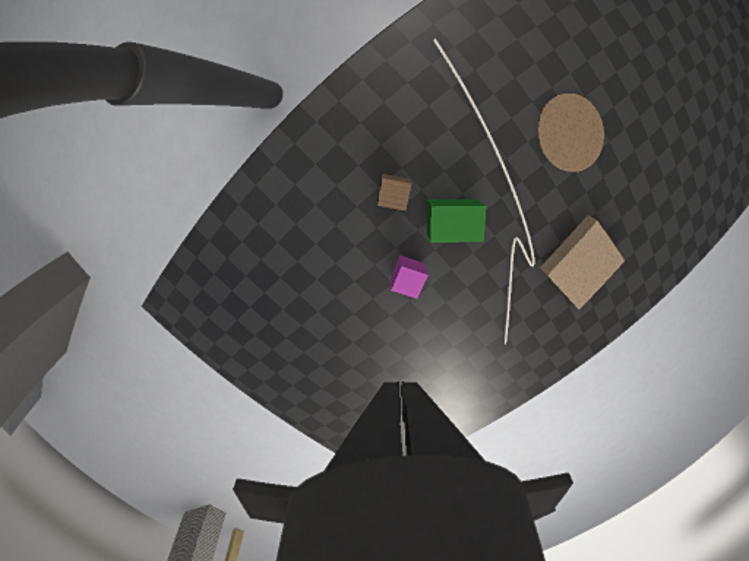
I need to move sideways to line up with the cube at (408, 276), and the move is twenty-three millimetres to the right.
I need to move sideways to line up with the block at (455, 221), and the move is seventy-four millimetres to the right.
I need to move sideways to line up with the box at (582, 262), and the move is two hundred sixty-five millimetres to the right.
I need to move sideways to line up with the coaster at (571, 132), and the move is two hundred twenty-six millimetres to the right.
I need to move sideways to line up with the spot at pixel (220, 355), and the move is two hundred seventy-four millimetres to the left.
I need to move sideways to line up with the spot at pixel (439, 127), and the move is fifty-six millimetres to the right.
In the tool frame, the up-or-down offset from the tool line to the coaster at (571, 132) is one hundred forty-six millimetres up.
